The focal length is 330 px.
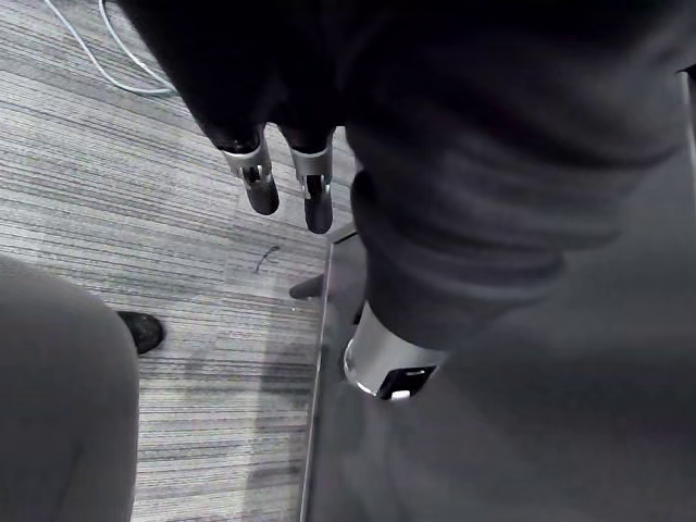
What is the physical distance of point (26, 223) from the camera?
1.553 feet

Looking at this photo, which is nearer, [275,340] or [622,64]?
[622,64]

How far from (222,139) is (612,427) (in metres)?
0.179

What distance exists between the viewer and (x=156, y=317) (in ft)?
1.752

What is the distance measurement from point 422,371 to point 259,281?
1.830 ft

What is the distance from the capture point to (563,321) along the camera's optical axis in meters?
0.149

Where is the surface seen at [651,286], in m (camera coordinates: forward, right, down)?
(0.124, 0.111, 0.005)

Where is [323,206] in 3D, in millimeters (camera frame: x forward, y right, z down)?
(182, -19, -37)

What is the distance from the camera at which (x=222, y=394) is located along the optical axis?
1.869ft

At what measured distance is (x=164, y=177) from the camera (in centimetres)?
56.4

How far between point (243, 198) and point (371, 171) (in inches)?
23.99

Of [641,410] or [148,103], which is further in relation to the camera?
[148,103]

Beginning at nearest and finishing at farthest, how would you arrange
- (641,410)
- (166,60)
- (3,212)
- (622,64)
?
(622,64)
(166,60)
(641,410)
(3,212)

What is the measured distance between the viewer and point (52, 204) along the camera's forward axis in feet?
1.611

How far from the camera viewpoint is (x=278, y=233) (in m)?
0.643

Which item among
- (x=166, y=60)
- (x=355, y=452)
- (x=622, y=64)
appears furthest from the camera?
(x=355, y=452)

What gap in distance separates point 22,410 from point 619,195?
0.176 meters

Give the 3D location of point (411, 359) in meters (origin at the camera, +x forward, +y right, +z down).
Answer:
(0.092, 0.015, 0.024)

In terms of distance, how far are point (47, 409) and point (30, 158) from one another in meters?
0.571

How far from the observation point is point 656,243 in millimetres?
125

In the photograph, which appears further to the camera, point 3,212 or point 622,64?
point 3,212

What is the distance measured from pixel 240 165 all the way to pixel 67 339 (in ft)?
0.322

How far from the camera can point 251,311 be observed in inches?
23.84
